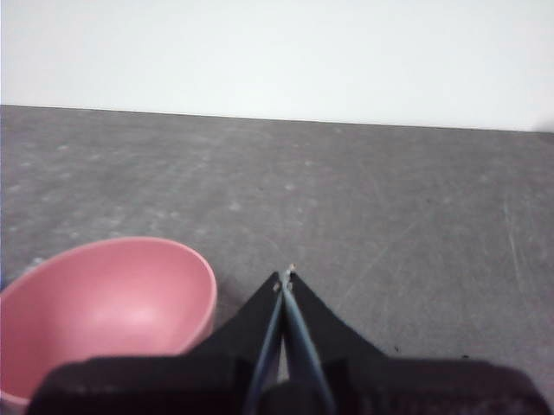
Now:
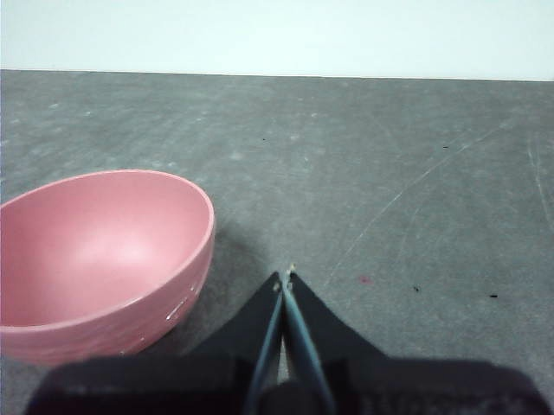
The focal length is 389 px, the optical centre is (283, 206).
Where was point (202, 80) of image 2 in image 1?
[203, 123]
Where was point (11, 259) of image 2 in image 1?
[34, 323]
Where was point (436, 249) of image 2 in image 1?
[416, 308]
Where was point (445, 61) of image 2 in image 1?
[431, 110]
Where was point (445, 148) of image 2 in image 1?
[428, 202]
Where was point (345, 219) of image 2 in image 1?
[335, 275]
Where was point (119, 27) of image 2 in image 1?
[126, 71]
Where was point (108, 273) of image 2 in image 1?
[118, 331]
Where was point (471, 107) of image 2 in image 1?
[454, 158]
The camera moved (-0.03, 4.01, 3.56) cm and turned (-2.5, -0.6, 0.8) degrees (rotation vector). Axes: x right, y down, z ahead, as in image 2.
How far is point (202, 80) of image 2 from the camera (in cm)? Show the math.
Same point in image 1: (203, 123)
Lens distortion: small
Without the rotation = (203, 123) rotated by (2.5, 0.6, -0.8) degrees = (205, 106)
Disparity in y = 106 - 80 = 26 px
Pixels from centre = 106 - 206 = -100 px
Depth = (focal length · move down - pixels from centre · move ahead) / disparity = (389 · 4.01 - (-100) · 3.56) / 26 = (1559.89 - (-356)) / 26 = 1915.89 / 26 = 73.7 cm
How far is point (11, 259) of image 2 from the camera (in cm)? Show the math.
Same point in image 1: (34, 323)
Lens distortion: small
Without the rotation = (34, 323) rotated by (2.5, 0.6, -0.8) degrees = (44, 307)
Disparity in y = 307 - 259 = 48 px
Pixels from centre = 307 - 206 = 101 px
Depth = (focal length · move down - pixels from centre · move ahead) / disparity = (389 · 4.01 - 101 · 3.56) / 48 = (1559.89 - 359.56) / 48 = 1200.33 / 48 = 25.0 cm
